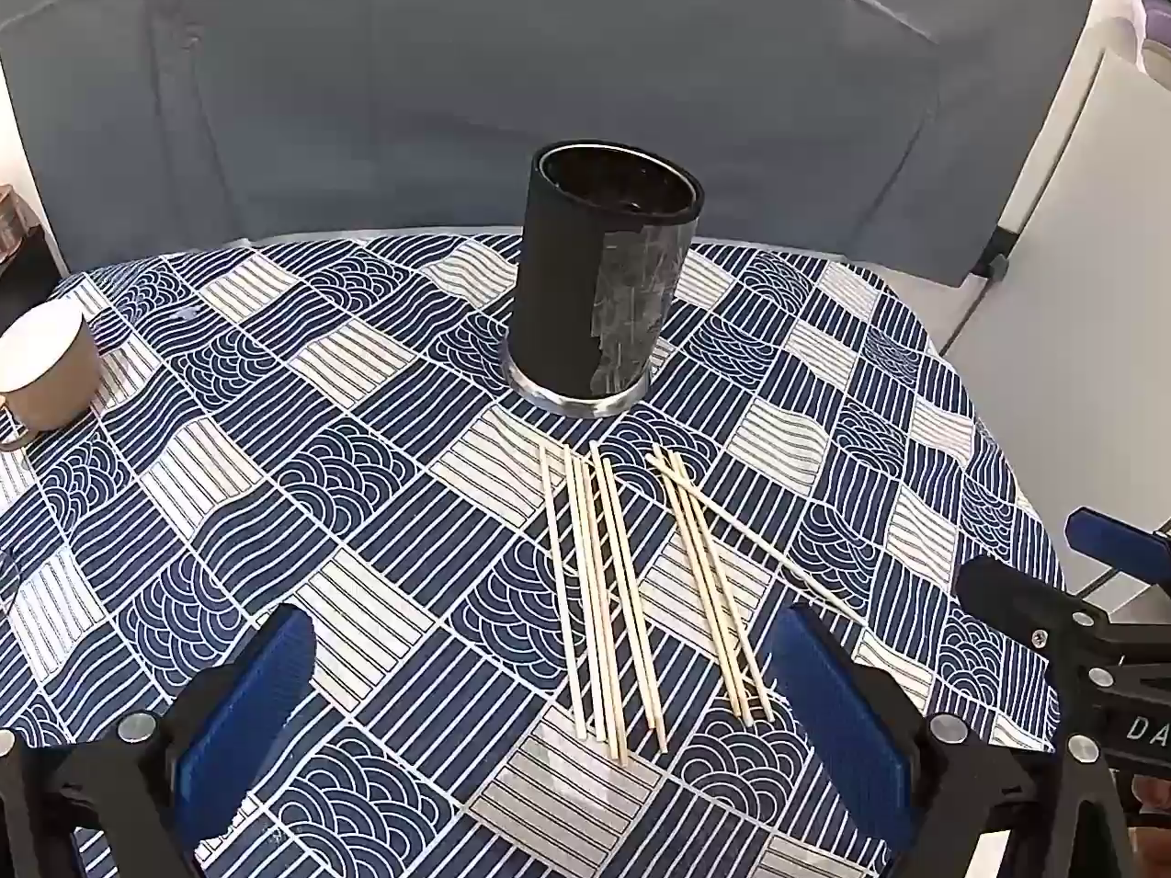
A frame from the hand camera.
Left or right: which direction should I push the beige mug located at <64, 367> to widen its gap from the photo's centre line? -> left
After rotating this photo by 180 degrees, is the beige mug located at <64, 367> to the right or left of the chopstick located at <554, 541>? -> right
